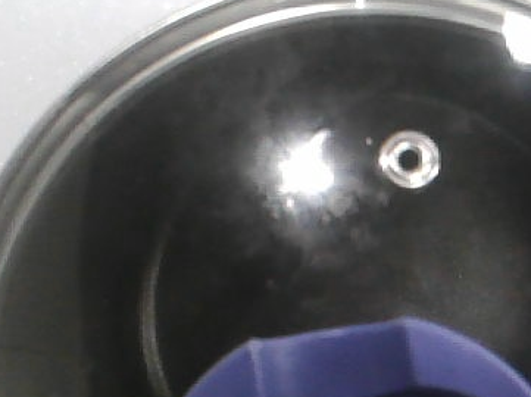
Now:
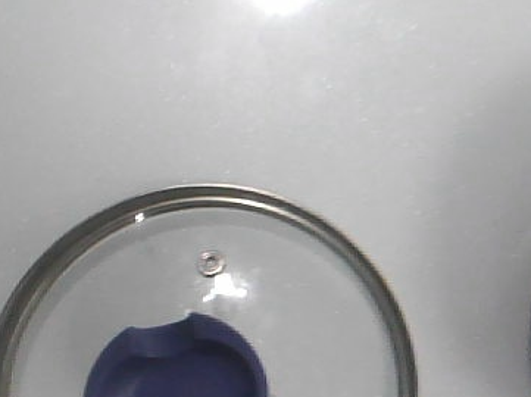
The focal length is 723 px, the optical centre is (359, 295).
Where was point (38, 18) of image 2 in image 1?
out of view
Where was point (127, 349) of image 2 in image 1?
moved
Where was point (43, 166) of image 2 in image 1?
out of view
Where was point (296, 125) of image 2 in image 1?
out of view
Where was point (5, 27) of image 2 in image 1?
out of view
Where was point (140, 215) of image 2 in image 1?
out of view
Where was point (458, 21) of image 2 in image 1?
out of view
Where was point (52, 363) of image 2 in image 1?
out of view
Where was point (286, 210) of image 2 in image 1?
out of view
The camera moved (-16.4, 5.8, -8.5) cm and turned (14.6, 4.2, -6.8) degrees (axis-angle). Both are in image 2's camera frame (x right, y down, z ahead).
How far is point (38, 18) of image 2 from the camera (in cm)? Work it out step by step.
Match in image 1: out of view, so can't triangulate
Depth by eye ≈ 29.8 cm
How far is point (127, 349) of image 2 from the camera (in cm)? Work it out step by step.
Match in image 1: it moved, so can't triangulate
Depth by eye ≈ 24.3 cm
